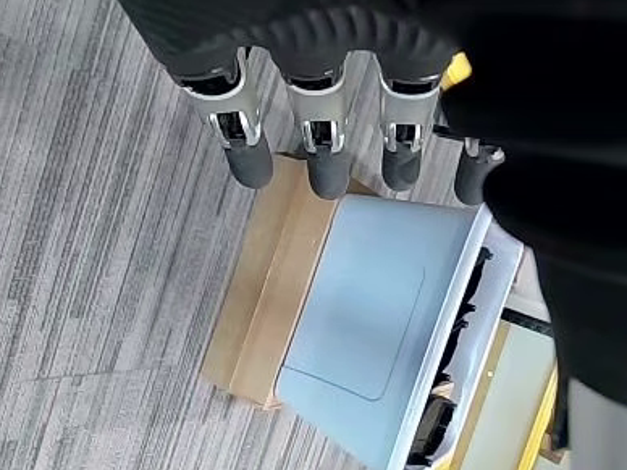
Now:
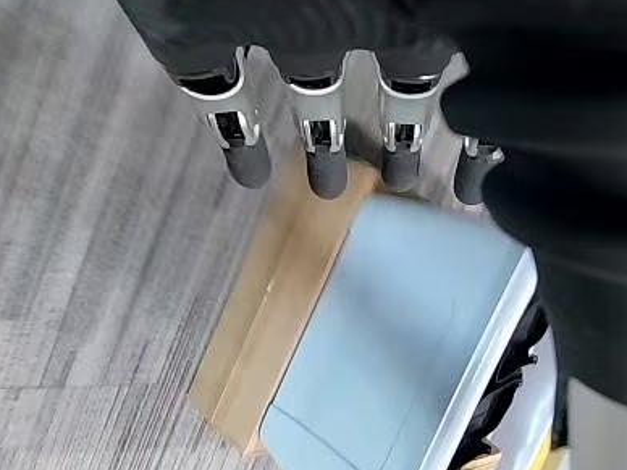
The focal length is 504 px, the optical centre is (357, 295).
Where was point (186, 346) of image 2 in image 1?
[198, 331]
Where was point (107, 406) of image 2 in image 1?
[142, 386]
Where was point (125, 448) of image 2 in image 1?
[154, 422]
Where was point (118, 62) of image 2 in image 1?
[154, 107]
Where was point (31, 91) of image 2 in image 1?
[95, 134]
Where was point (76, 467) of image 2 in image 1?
[120, 441]
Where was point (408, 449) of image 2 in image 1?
[398, 377]
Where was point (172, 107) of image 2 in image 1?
[189, 138]
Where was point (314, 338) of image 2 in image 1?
[310, 310]
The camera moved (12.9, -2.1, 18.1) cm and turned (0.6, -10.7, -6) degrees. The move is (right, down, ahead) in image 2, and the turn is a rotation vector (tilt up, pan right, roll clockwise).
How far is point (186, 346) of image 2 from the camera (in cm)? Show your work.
Match in image 1: (198, 331)
Lens distortion: small
Corrected for the turn = (198, 331) rotated by (-0.6, 10.7, 6) degrees = (294, 323)
Shift in x = 294 - 186 = 108 px
Pixels from centre = 294 - 357 = -63 px
Depth = (focal length × move right - pixels from centre × move ahead) / shift = (504 × 12.9 - (-63) × 18.1) / 108 = (6501.6 - (-1140.3)) / 108 = 7641.9 / 108 = 70.8 cm
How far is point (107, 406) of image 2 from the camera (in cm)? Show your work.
Match in image 1: (142, 386)
Lens distortion: small
Corrected for the turn = (142, 386) rotated by (-0.6, 10.7, 6) degrees = (238, 369)
Shift in x = 238 - 107 = 131 px
Pixels from centre = 238 - 357 = -119 px
Depth = (focal length × move right - pixels from centre × move ahead) / shift = (504 × 12.9 - (-119) × 18.1) / 131 = (6501.6 - (-2153.9)) / 131 = 8655.5 / 131 = 66.1 cm
